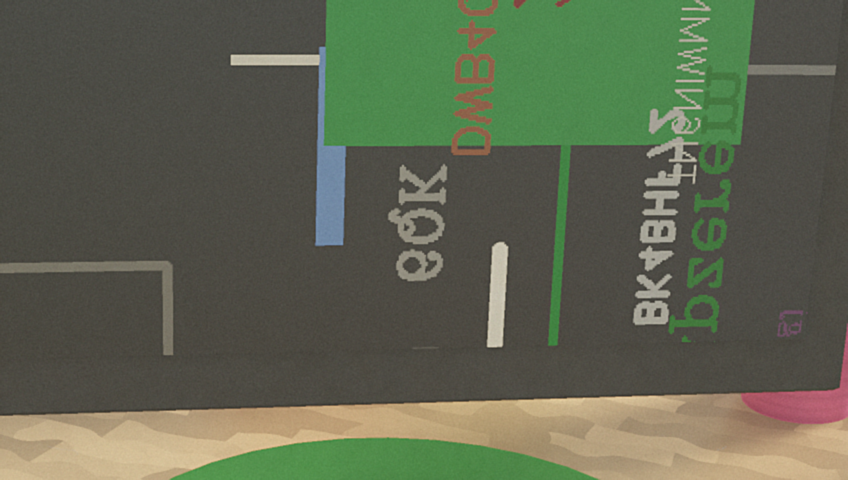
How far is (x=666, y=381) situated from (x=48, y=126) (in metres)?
0.13

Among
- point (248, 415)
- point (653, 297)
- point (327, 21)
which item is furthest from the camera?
point (248, 415)

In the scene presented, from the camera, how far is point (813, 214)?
0.32m

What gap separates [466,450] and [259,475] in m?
0.07

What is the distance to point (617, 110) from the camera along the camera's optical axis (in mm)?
309

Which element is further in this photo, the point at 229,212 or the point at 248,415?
the point at 248,415

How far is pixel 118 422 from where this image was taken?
0.64 metres

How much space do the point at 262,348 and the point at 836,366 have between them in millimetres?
116

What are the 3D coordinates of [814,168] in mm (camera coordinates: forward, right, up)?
(319, 75, 14)

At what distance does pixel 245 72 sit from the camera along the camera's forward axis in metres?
0.30

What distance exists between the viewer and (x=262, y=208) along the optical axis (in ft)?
1.00

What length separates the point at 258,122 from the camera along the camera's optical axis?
299mm

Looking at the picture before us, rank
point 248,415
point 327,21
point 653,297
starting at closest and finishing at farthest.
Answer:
point 327,21 < point 653,297 < point 248,415

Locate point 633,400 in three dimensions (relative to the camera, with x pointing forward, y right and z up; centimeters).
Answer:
(68.4, 8.6, -6.6)

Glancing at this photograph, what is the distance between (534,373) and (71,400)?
0.290ft

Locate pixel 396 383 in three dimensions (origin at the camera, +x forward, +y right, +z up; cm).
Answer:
(31.9, -0.5, -2.8)

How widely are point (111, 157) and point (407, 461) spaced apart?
307 mm

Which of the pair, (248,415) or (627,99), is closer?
(627,99)

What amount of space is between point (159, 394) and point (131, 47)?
0.07m

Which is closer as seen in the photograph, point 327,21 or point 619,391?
point 327,21

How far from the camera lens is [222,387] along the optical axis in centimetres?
31.4

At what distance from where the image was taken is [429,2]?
0.30 m

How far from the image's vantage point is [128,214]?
30.0 centimetres
